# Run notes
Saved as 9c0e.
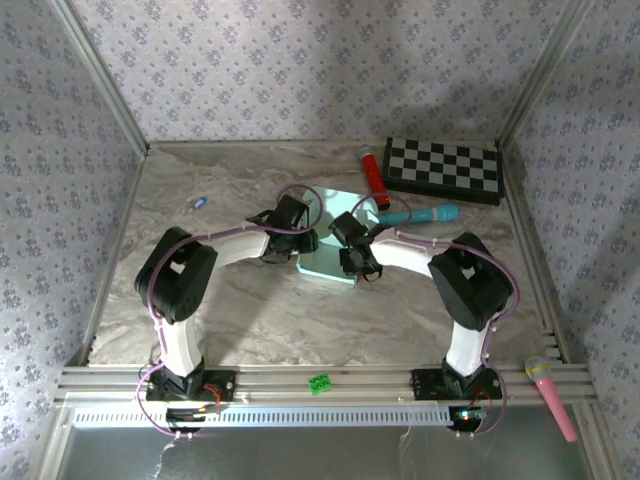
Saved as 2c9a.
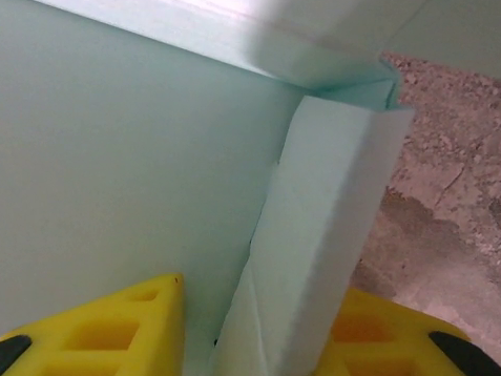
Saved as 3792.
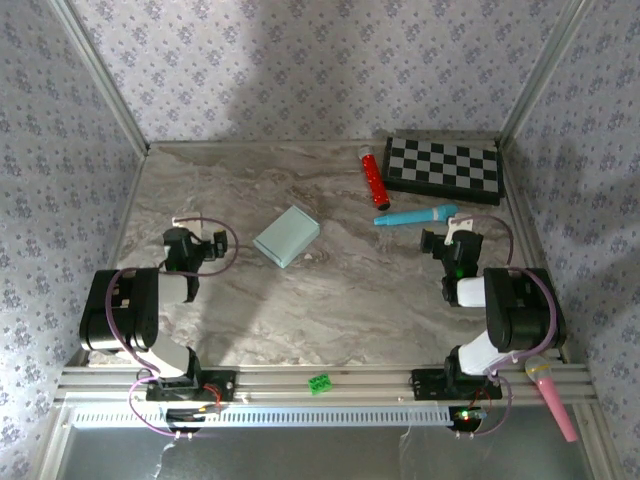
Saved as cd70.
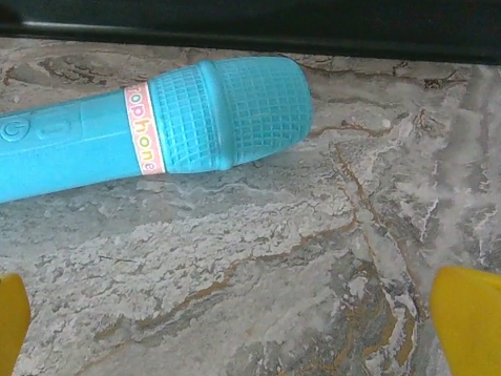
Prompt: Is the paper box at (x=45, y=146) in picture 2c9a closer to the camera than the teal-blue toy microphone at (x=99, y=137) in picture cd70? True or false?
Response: True.

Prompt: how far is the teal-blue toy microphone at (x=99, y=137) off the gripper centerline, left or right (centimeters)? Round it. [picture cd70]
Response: left: 5

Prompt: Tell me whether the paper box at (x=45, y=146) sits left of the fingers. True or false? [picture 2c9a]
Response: True.

